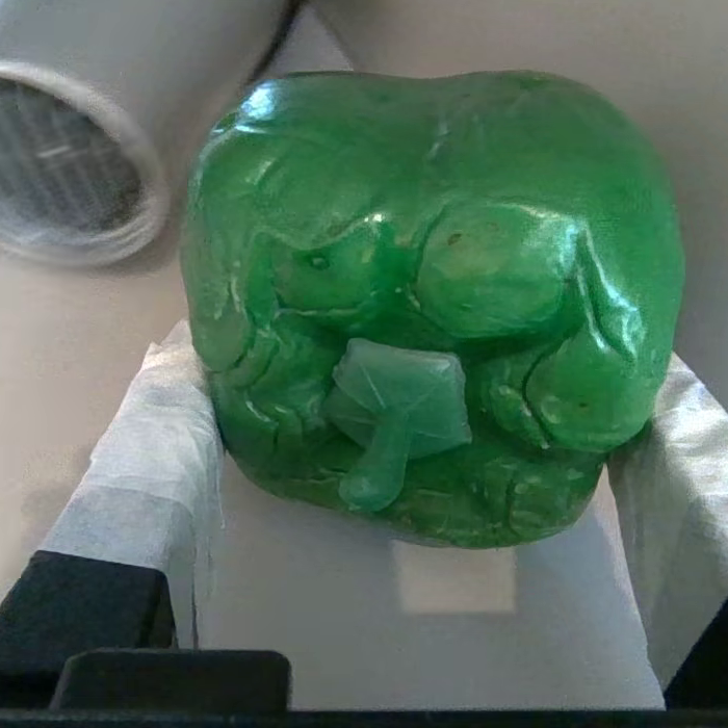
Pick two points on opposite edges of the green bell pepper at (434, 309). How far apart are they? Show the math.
Physical span ≈ 6.4 cm
Endpoints: (189, 308), (678, 310)
Span in pixels = √((678 − 189)² + (310 − 308)²) = 489 px
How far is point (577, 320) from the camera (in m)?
0.080
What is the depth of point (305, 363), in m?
0.090
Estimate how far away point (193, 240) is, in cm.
9.0
